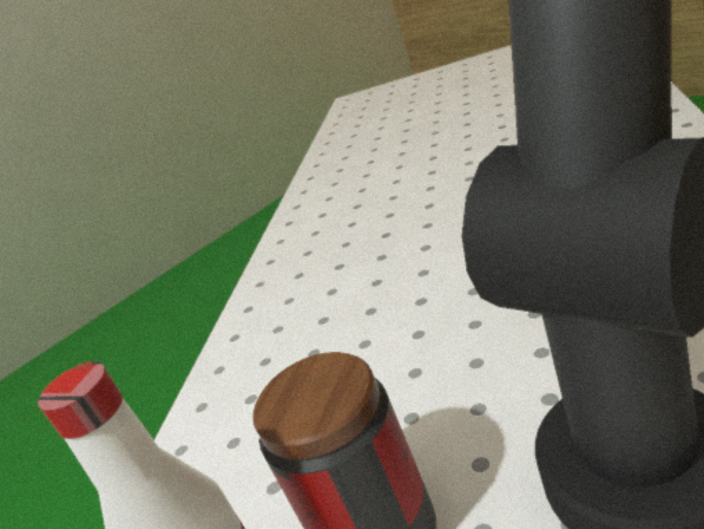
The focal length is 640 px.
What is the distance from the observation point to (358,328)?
659 mm

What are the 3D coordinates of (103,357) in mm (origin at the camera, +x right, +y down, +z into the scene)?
(-866, 324, 2208)

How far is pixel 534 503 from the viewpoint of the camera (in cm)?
42.3

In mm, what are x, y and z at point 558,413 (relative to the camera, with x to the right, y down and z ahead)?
(138, 100, 433)

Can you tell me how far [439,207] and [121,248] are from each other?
78.24 inches

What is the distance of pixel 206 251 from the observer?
2713 millimetres

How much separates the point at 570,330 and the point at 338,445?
5.43 inches

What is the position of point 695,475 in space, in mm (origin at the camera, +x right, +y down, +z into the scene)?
(192, 118, 364)

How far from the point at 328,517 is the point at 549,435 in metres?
0.154

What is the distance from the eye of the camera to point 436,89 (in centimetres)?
129.6

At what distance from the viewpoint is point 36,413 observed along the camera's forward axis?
204.0 cm

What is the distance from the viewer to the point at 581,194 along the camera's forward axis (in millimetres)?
287

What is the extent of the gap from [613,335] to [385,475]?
5.91 inches

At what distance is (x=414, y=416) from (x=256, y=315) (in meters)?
0.288

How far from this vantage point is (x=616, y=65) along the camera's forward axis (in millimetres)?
272

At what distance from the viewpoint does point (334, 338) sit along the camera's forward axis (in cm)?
65.9

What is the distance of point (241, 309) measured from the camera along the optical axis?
2.554ft
